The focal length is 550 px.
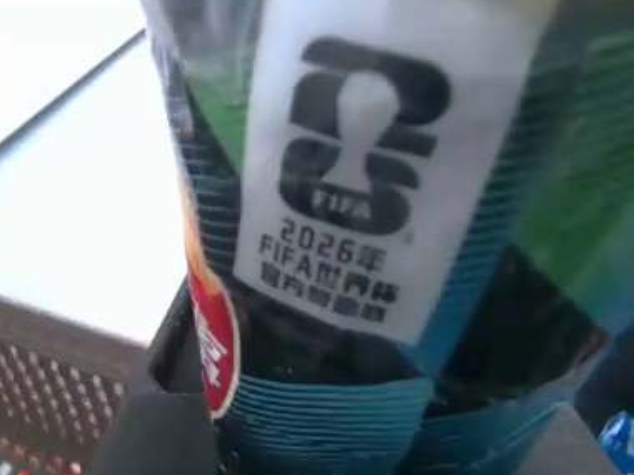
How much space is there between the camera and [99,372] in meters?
0.21

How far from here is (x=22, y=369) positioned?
0.23 meters

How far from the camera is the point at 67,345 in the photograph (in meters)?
0.22

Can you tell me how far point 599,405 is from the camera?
49.2 centimetres

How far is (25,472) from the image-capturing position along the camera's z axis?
0.820 ft

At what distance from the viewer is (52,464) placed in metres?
0.25

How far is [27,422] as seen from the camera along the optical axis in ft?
0.84
